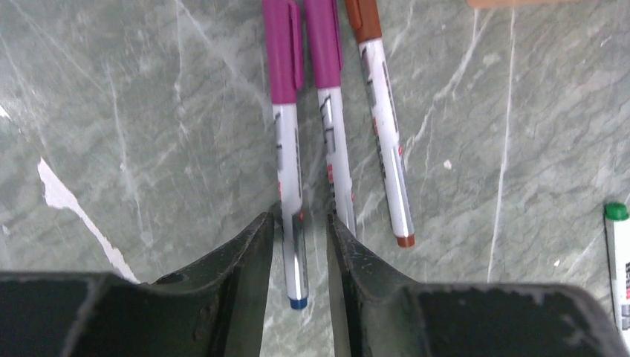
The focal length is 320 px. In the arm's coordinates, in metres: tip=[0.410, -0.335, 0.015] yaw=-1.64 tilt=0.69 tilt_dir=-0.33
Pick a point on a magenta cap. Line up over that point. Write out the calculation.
Magenta cap: at (283, 94)
Spot straight below the gripper: (301, 218)
Offset right in the image: about -0.009 m
Offset up in the image: about 0.055 m
Image right, in the arm's axes = (cos(yaw), sin(yaw)) = (cos(-1.64), sin(-1.64)) = (-0.069, -0.998)
Image up, in the arm's axes = (-sin(yaw), cos(yaw)) = (0.998, -0.069)
Move = offset right * image right + offset up * image up = -0.009 * (-0.069, -0.998) + 0.055 * (0.998, -0.069) = (0.056, 0.005) m
Goal = tip + move = (0.410, -0.335) + (0.056, 0.005) = (0.466, -0.330) m
Distance to move = sqrt(0.056^2 + 0.005^2) = 0.056 m
Lined up before the move (within 0.02 m)? 0.056 >= 0.02, so no
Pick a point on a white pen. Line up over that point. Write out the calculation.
White pen: at (357, 18)
Spot straight below the gripper: (301, 218)
Offset right in the image: about 0.022 m
Offset up in the image: about 0.085 m
Image right, in the arm's axes = (cos(yaw), sin(yaw)) = (cos(-1.64), sin(-1.64)) = (-0.069, -0.998)
Image up, in the arm's axes = (-sin(yaw), cos(yaw)) = (0.998, -0.069)
Move = offset right * image right + offset up * image up = 0.022 * (-0.069, -0.998) + 0.085 * (0.998, -0.069) = (0.083, -0.028) m
Goal = tip + move = (0.410, -0.335) + (0.083, -0.028) = (0.493, -0.363) m
Distance to move = sqrt(0.083^2 + (-0.028)^2) = 0.088 m
Lined up before the move (within 0.02 m)? 0.088 >= 0.02, so no
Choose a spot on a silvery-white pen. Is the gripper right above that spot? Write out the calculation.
Silvery-white pen: at (285, 66)
Spot straight below the gripper: (301, 218)
Offset right in the image: about -0.008 m
Offset up in the image: about 0.066 m
Image right, in the arm's axes = (cos(yaw), sin(yaw)) = (cos(-1.64), sin(-1.64)) = (-0.069, -0.998)
Image up, in the arm's axes = (-sin(yaw), cos(yaw)) = (0.998, -0.069)
Move = offset right * image right + offset up * image up = -0.008 * (-0.069, -0.998) + 0.066 * (0.998, -0.069) = (0.066, 0.003) m
Goal = tip + move = (0.410, -0.335) + (0.066, 0.003) = (0.476, -0.332) m
Distance to move = sqrt(0.066^2 + 0.003^2) = 0.066 m
Lined up (within 0.02 m)? 0.066 >= 0.02, so no
